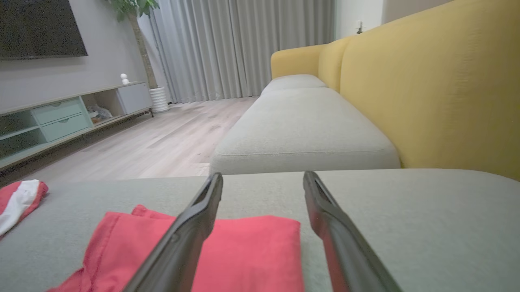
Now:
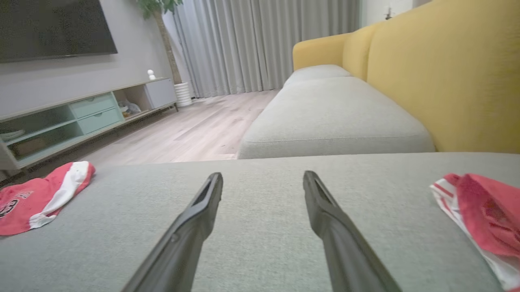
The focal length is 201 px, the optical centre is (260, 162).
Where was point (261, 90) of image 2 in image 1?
[240, 96]
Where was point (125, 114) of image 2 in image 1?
[94, 120]
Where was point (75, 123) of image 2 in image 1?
[38, 130]
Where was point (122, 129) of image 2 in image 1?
[92, 135]
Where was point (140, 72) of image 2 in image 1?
[112, 76]
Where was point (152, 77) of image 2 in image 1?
[125, 81]
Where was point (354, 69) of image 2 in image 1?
[328, 80]
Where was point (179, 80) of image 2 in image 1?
[155, 85]
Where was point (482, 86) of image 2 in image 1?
[441, 105]
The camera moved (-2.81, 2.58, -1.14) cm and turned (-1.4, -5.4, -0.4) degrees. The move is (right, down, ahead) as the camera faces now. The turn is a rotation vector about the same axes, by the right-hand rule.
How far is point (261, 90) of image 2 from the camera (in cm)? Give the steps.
Match in image 1: (240, 96)
Lens distortion: small
With the camera's turn undone = (240, 96) rotated by (1.4, 5.4, 0.4) degrees = (259, 91)
Parallax in x = 259 - 261 = -2 px, too small to triangulate
Depth ≈ 361.5 cm
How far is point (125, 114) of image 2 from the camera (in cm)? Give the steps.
Match in image 1: (94, 120)
Lens distortion: small
With the camera's turn undone = (94, 120) rotated by (1.4, 5.4, 0.4) degrees = (123, 117)
Parallax in y = 117 - 114 = 3 px, too small to triangulate
Depth ≈ 228.4 cm
